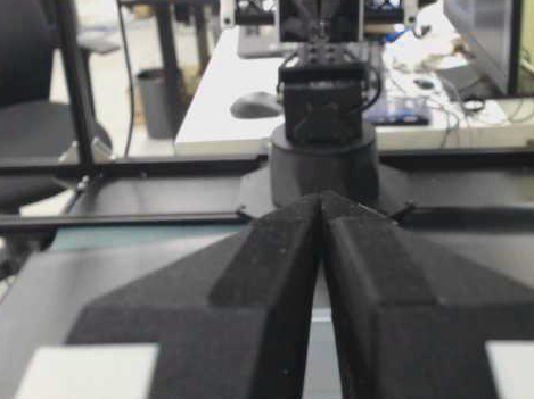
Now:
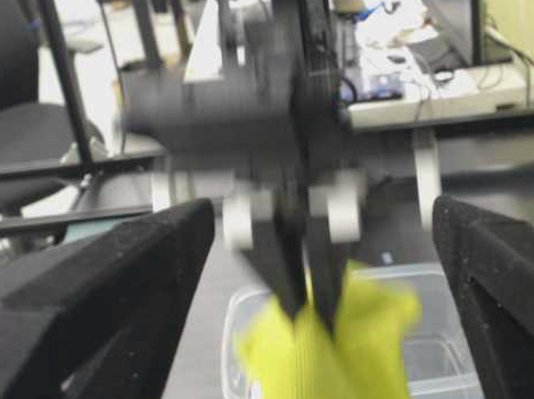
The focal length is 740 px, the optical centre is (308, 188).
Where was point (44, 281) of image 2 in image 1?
on the gripper
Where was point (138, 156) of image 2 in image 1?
[142, 161]
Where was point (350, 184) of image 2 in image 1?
moved
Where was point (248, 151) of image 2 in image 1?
moved
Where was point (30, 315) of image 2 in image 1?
on the gripper
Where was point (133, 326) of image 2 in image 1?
on the gripper
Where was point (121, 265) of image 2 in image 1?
on the gripper
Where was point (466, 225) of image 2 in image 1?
on the gripper
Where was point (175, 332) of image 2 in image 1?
on the gripper
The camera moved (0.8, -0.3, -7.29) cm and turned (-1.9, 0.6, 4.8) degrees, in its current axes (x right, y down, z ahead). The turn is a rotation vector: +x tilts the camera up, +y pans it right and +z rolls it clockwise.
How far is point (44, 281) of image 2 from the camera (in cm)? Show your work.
Same point in image 1: it moves with the camera, so can't triangulate
Depth ≈ 9.6 cm
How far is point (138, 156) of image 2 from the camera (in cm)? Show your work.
Same point in image 1: (142, 161)
Lens distortion: small
Corrected for the turn = (142, 161) rotated by (1.9, -0.6, -4.8) degrees = (131, 151)
Shift in x = 131 - 138 = -7 px, too small to triangulate
Depth ≈ 99.4 cm
